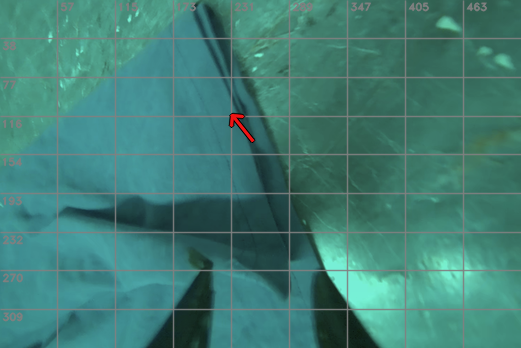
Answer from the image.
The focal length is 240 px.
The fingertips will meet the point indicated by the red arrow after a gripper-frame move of 1.8 cm left, 3.9 cm up and 6.7 cm forward.
